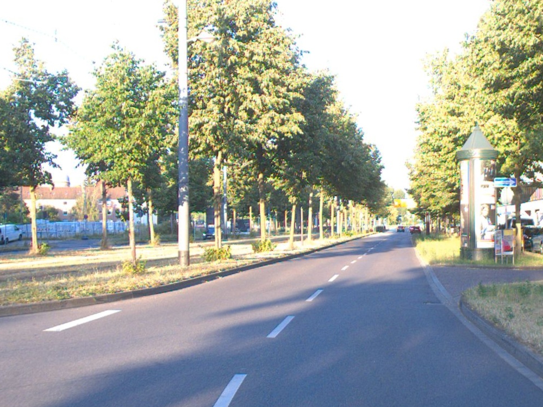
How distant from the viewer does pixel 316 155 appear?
52.1 meters

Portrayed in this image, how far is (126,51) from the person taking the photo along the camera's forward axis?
23.0m

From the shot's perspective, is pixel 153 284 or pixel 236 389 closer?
pixel 236 389

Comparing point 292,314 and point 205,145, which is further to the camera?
point 205,145

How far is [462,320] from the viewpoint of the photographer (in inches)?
564

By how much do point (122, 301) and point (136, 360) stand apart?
300 inches

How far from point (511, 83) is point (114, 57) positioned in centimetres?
1024

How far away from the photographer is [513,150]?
37.7 m

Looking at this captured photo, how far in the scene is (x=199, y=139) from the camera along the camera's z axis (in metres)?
31.2

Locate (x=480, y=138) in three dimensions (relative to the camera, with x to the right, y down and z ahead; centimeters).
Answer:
(858, -255, 3555)

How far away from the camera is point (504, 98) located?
21172 millimetres

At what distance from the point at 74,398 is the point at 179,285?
506 inches

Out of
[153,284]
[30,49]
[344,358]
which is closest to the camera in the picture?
[344,358]

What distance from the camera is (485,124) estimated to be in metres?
38.3

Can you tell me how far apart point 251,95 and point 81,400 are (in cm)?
2408

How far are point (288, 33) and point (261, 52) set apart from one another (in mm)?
3717

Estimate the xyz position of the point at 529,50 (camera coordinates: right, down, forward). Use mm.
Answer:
(5693, -3230, 19082)

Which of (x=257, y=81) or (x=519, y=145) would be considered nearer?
(x=257, y=81)

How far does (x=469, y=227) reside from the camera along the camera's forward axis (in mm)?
35394

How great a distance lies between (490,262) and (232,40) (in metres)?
11.9

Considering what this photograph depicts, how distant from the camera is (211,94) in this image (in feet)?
103

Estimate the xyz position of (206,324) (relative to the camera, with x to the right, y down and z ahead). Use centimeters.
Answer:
(-98, 175, 1341)

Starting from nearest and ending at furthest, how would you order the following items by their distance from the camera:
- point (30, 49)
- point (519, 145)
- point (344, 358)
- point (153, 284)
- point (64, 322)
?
point (344, 358)
point (64, 322)
point (153, 284)
point (519, 145)
point (30, 49)
